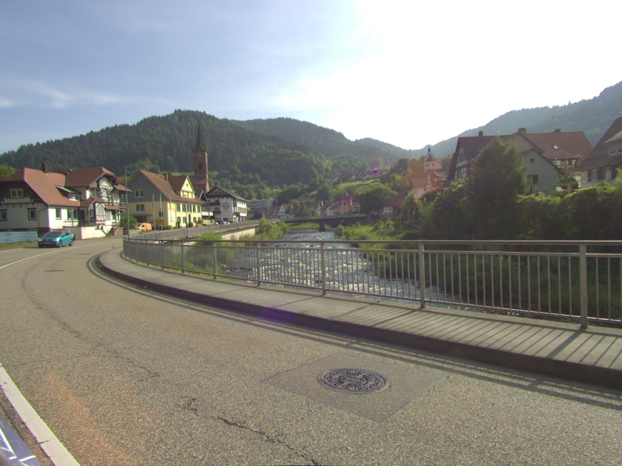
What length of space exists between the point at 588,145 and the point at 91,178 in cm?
7684

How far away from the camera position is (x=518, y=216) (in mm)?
38133

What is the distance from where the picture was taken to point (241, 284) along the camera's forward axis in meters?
10.8

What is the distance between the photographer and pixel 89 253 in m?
33.1

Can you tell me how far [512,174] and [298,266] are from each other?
3711 cm

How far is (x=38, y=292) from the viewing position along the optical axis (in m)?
11.3

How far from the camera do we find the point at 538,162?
48344 millimetres

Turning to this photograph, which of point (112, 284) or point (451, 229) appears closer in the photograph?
point (112, 284)

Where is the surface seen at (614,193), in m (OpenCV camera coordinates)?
(24.32, -3.10, 31.62)

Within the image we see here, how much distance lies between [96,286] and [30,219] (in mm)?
48478

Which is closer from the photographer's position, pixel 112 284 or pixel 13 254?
pixel 112 284

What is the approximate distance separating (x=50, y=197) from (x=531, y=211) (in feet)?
192

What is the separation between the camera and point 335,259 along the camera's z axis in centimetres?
828

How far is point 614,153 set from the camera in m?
44.8

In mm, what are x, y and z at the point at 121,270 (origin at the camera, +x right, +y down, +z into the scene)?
(-8278, 1601, 16820)

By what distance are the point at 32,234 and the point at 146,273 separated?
117 feet

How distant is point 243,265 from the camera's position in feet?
35.4

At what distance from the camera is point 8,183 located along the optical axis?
50.0 metres

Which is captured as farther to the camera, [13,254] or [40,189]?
[40,189]

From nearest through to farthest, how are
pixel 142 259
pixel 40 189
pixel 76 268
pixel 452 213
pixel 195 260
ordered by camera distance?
pixel 195 260
pixel 142 259
pixel 76 268
pixel 452 213
pixel 40 189

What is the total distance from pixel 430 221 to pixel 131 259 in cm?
4564

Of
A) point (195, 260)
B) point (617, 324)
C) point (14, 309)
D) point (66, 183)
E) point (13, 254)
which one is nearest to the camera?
point (14, 309)

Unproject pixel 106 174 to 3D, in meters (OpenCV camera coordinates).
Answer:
(-32.63, -9.10, 61.24)
